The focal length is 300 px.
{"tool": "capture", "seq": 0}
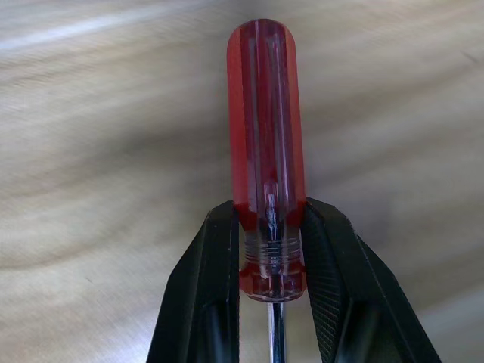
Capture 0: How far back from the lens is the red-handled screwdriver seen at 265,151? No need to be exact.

Relative to the camera, the red-handled screwdriver seen at 265,151 sits at a depth of 3 inches.

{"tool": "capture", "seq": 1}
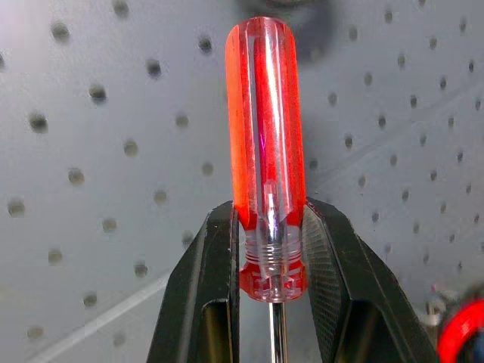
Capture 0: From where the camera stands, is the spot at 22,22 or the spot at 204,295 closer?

Between the spot at 22,22 and the spot at 204,295, the one that comes first in depth is the spot at 204,295.

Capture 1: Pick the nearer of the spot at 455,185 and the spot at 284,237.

Between the spot at 455,185 and the spot at 284,237, the one more in the foreground is the spot at 284,237.

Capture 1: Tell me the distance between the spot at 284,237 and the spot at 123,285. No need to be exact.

A string stretched from the spot at 284,237 to the spot at 123,285 would measure 4 inches.

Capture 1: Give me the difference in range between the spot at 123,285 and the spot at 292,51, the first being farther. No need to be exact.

Measured from the camera, the spot at 123,285 sits behind the spot at 292,51 by 2 inches.

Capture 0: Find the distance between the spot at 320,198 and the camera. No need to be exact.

The spot at 320,198 sits 4 inches from the camera.

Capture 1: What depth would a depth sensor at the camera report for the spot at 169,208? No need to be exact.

The camera sees the spot at 169,208 at a depth of 6 inches.

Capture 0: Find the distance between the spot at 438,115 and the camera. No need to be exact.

Seen from the camera, the spot at 438,115 lies at a depth of 5 inches.

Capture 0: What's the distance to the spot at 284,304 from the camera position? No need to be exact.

The photo places the spot at 284,304 at a depth of 4 inches.

